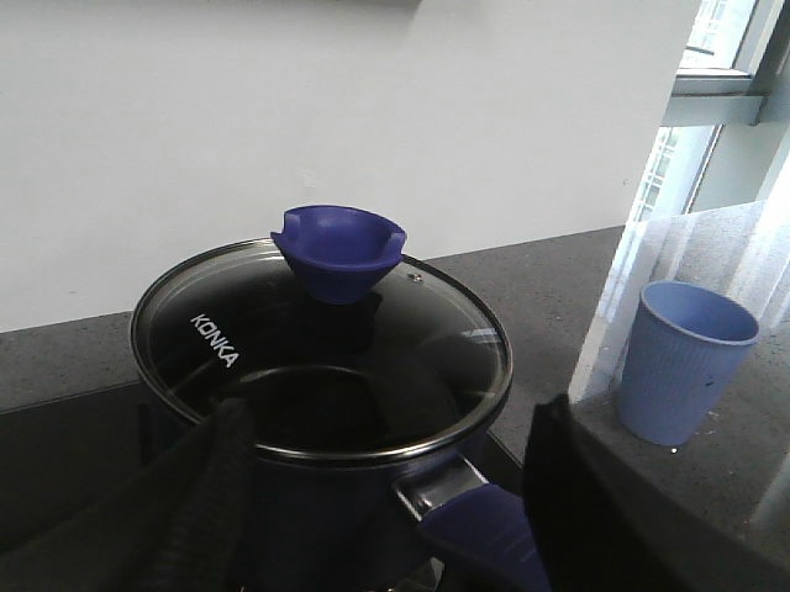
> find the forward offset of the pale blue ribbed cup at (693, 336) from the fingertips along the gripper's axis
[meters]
Approx. 0.277 m.
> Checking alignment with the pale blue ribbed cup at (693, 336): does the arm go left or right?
Right, no doubt.
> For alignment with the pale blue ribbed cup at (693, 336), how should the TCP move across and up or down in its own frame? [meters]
You'd move 0.208 m to the right and 0.117 m down.
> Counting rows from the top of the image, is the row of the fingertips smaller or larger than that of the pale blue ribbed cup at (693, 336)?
The row number is larger for the fingertips.
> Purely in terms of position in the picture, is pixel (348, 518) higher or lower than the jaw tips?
In the picture, pixel (348, 518) appears lower than the jaw tips.
